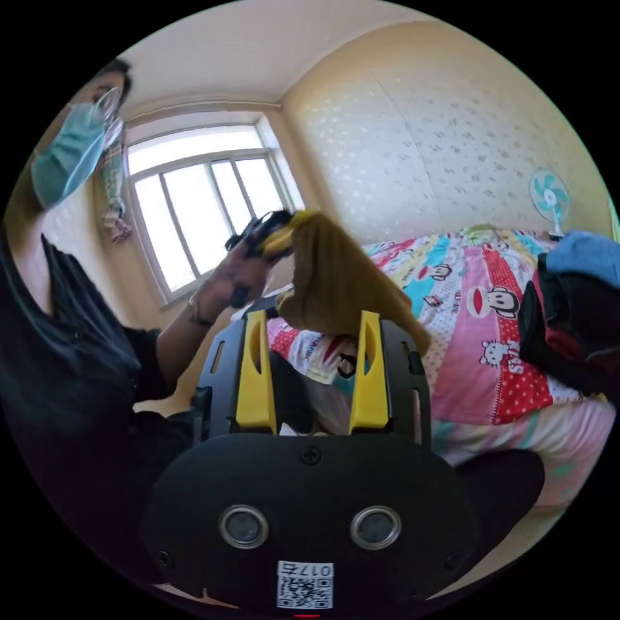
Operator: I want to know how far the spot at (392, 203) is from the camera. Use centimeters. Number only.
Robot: 157.9
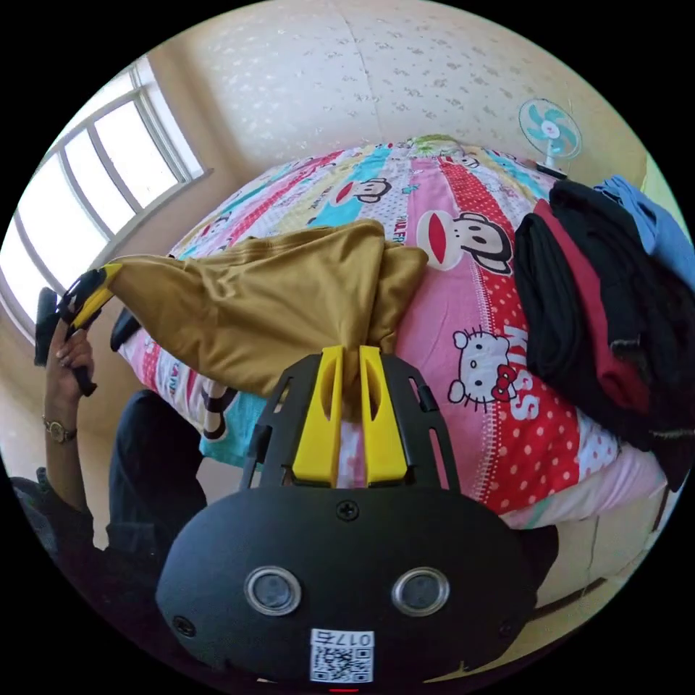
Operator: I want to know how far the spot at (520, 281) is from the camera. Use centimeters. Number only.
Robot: 21.6
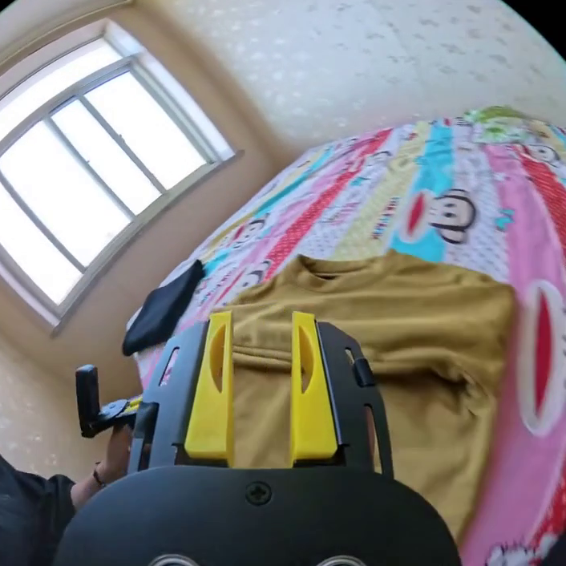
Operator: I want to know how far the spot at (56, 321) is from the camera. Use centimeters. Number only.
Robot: 104.6
